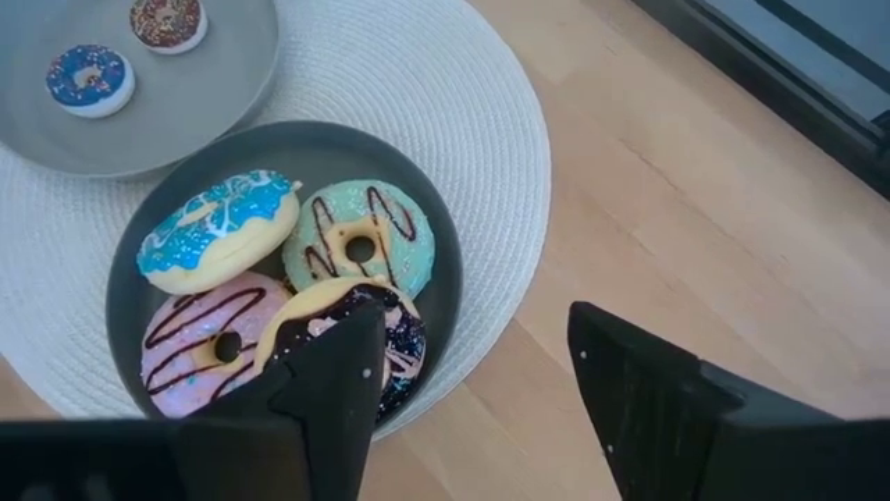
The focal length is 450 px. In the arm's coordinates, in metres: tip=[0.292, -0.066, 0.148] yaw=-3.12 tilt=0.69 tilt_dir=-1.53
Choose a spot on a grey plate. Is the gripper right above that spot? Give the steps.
Grey plate: at (202, 88)
Spot straight below the gripper: (467, 375)
Offset right in the picture ~ -0.179 m
Offset up in the picture ~ 0.188 m
Picture right, in the arm's axes = (cos(yaw), sin(yaw)) = (cos(-3.12), sin(-3.12)) = (-1.000, -0.022)
Picture up, in the arm's axes = (-sin(yaw), cos(yaw)) = (0.022, -1.000)
Move = offset right * picture right + offset up * picture up = -0.179 * (-1.000, -0.022) + 0.188 * (0.022, -1.000) = (0.183, -0.184) m
Goal = tip + move = (0.292, -0.066) + (0.183, -0.184) = (0.475, -0.250) m
Distance to move = sqrt(0.183**2 + (-0.184)**2) = 0.260 m
Lined up (within 0.02 m)? 0.260 >= 0.02, so no
